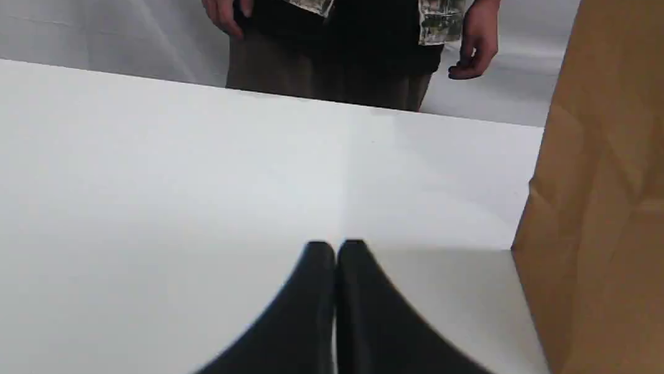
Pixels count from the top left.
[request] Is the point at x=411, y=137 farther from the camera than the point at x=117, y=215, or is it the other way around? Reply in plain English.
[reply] Out of the point at x=411, y=137 and the point at x=117, y=215, the one further from the camera is the point at x=411, y=137.
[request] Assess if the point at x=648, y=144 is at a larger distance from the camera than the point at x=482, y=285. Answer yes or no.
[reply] no
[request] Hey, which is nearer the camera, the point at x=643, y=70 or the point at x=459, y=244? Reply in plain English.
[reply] When the point at x=643, y=70 and the point at x=459, y=244 are compared by distance to the camera, the closer is the point at x=643, y=70.
